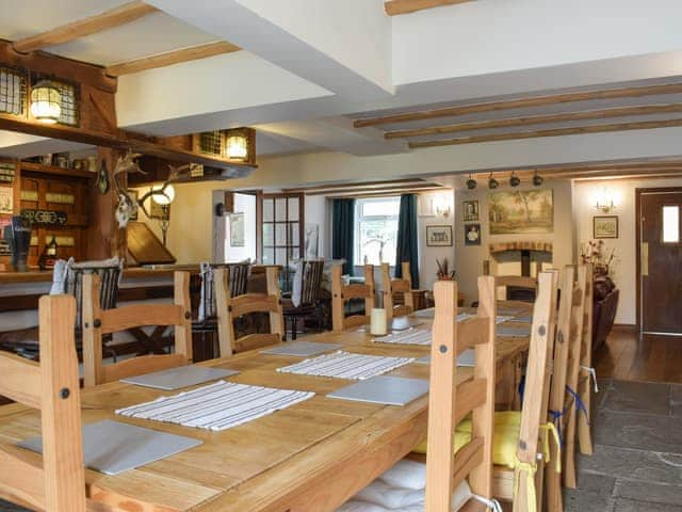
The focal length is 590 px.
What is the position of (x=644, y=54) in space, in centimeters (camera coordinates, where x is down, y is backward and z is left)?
(-95, -277, -143)

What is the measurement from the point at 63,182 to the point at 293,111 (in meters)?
4.22

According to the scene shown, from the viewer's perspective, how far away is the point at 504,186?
9.16m

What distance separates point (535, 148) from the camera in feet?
18.5

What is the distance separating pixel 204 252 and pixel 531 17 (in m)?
5.71

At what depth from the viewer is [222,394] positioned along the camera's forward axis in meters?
1.62

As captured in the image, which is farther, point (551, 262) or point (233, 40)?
point (551, 262)

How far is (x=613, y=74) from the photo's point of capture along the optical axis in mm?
3037

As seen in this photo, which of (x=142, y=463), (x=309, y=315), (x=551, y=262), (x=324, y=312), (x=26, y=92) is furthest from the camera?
(x=551, y=262)

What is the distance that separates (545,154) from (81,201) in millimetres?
5285

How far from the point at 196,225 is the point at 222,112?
14.2 feet

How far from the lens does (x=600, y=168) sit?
23.6 feet

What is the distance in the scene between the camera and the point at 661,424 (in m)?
3.97

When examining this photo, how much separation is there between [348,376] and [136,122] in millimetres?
3040

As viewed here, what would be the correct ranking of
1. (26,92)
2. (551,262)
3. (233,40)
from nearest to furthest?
(233,40) → (26,92) → (551,262)

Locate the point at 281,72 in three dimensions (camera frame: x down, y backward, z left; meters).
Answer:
(-1.12, -3.57, 0.36)

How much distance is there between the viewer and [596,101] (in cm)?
430

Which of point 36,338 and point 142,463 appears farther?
point 36,338

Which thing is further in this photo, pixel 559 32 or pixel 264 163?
pixel 264 163

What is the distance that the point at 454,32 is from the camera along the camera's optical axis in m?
3.13

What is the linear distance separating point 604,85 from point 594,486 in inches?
99.7

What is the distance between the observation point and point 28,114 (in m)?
3.74

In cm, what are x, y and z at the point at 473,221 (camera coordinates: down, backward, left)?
(-57, -962, -218)
